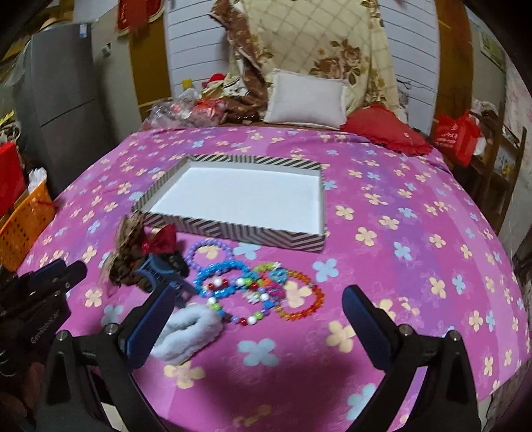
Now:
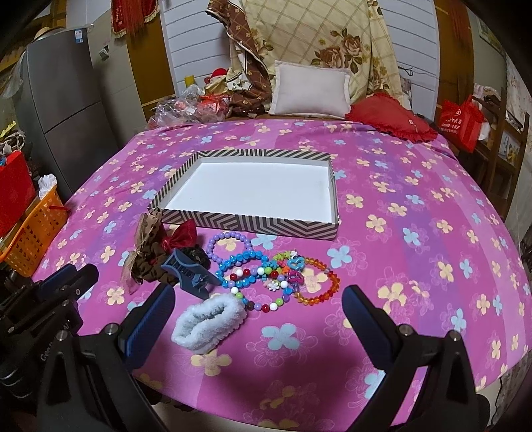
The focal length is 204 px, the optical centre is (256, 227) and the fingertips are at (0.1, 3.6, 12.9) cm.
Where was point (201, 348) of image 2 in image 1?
[173, 359]
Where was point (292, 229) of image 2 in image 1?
[277, 239]
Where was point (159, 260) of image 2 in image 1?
[137, 264]
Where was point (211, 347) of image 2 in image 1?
[184, 359]
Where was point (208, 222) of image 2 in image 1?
[190, 228]
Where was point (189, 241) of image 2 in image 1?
[169, 246]
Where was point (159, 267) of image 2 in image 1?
[135, 272]
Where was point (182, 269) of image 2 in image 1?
[159, 276]
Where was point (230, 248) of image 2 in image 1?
[211, 256]
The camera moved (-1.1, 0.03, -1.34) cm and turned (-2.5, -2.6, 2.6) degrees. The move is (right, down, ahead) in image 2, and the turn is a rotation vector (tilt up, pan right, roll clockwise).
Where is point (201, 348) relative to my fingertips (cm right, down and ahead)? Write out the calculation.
Same point in image 1: (173, 359)
Lens distortion: too large to triangulate
Depth by eye ≈ 18.3 cm
Right of the camera ≈ -5.9 cm
Down from the camera ≈ 12.9 cm
From the fingertips = (right, down, depth) - fingertips = (-5.9, 12.9, 18.3) - (0.1, 3.6, 12.9) = (-6.0, 9.3, 5.4) cm
Is that point where the fingertips would close? no
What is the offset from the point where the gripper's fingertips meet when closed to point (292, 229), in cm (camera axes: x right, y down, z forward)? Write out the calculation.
Same point in image 1: (277, 239)
Lens distortion: small
Corrected for the turn = (277, 239) rotated by (2.5, 2.6, -2.6) degrees = (287, 229)
Disparity in x = 287 - 292 = -5 px, too small to triangulate
Depth by eye ≈ 28.8 cm
Right of the camera = (x - centre x) × depth / focal length = (292 - 256) × 28.8 / 204 = 5.1 cm
Down from the camera = (y - centre y) × depth / focal length = (229 - 227) × 28.8 / 204 = 0.3 cm
From the fingertips = (right, down, depth) - fingertips = (5.1, 0.3, 28.8) - (0.1, 3.6, 12.9) = (5.0, -3.3, 15.9) cm
Is that point where the fingertips would close? no
